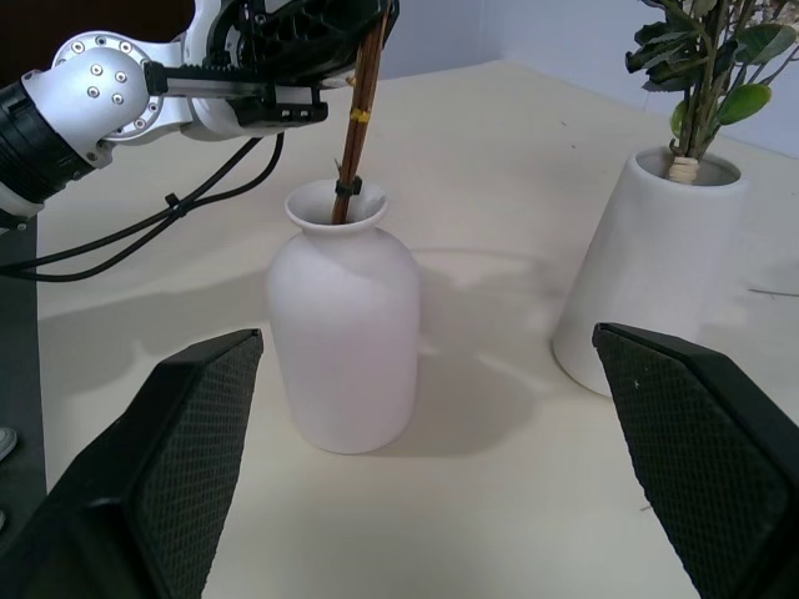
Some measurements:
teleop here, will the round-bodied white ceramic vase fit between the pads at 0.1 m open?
Yes
